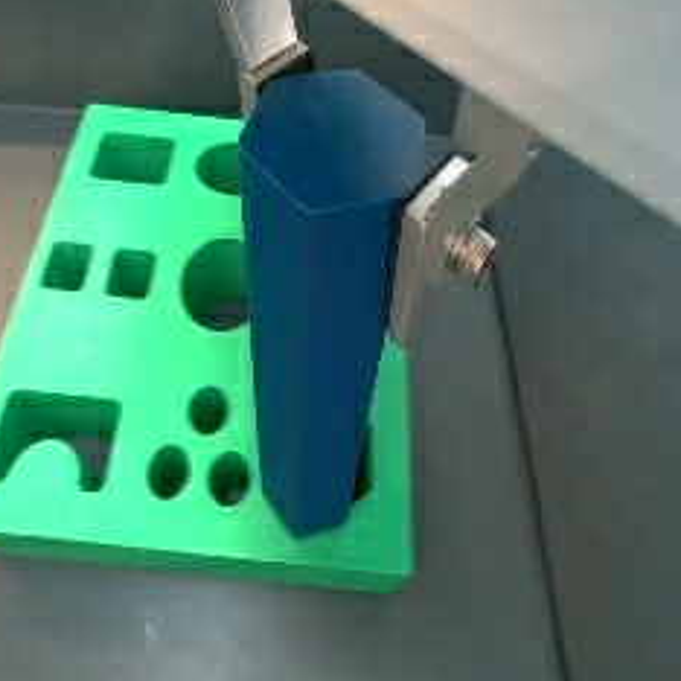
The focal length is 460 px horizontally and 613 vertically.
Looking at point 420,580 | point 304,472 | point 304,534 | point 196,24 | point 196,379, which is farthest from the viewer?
point 196,24

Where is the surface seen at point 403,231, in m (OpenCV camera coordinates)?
(0.016, -0.021, 0.117)

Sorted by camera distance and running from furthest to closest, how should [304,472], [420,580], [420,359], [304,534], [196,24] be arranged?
[196,24], [420,359], [420,580], [304,534], [304,472]

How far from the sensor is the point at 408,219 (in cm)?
11.3

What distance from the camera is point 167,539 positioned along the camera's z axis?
21.8cm

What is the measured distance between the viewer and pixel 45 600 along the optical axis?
0.245 meters

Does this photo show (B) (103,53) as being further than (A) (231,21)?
Yes

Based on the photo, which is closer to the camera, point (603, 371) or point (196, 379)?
point (196, 379)

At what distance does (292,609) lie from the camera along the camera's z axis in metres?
0.258

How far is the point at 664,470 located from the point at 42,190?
1.473ft

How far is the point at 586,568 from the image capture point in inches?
10.32

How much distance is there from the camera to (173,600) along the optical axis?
25.2cm

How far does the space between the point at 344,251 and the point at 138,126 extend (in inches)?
10.54

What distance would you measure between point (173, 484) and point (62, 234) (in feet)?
0.458

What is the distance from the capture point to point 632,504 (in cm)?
25.6

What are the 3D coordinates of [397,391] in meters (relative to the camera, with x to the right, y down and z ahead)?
(0.032, 0.022, 0.262)

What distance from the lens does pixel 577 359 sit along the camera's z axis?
0.979 feet

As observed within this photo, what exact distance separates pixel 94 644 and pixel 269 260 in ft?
0.693

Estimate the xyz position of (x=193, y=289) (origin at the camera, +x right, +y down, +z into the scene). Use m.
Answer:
(-0.097, -0.025, 0.296)

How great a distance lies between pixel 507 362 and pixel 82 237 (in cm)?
29.7

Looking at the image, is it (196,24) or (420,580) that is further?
(196,24)

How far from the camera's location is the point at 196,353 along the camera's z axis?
0.257m

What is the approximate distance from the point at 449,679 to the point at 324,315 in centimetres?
20.0
